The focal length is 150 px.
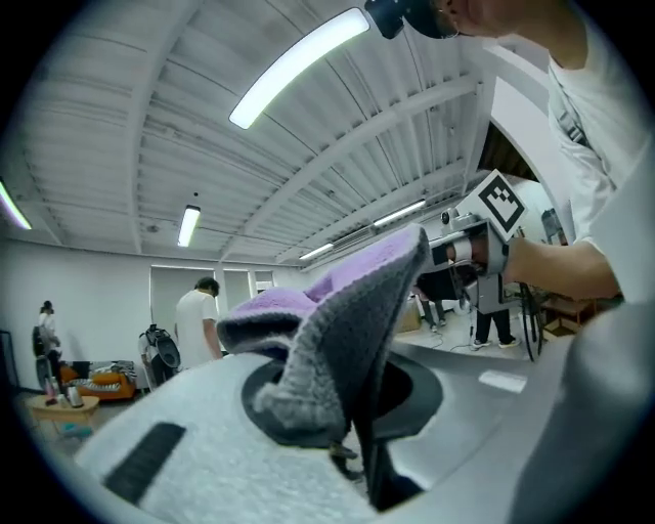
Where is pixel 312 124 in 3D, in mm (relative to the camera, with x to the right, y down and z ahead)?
(-211, -1426, 1340)

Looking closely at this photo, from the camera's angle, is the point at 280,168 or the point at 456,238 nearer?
the point at 456,238

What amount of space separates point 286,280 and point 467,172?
18.020 ft

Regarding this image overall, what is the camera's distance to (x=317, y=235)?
4.005m

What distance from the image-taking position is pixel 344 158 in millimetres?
1897

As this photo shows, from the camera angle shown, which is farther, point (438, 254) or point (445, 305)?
point (445, 305)

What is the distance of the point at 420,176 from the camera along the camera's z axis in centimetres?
253.0

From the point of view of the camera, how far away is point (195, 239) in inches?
103.13

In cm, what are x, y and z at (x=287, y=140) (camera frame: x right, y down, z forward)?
(-50.9, -131.7, 145.5)

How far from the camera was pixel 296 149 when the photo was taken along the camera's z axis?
1.607 metres

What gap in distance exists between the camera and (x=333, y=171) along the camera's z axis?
2.098 m

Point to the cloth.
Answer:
(337, 317)

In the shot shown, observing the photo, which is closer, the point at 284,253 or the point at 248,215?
the point at 248,215

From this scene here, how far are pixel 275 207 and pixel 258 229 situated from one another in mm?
1023

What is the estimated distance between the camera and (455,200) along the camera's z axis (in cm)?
319.7

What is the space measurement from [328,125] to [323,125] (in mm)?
46

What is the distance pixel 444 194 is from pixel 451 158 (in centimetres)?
120.7

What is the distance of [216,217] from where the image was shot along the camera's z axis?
2.268m
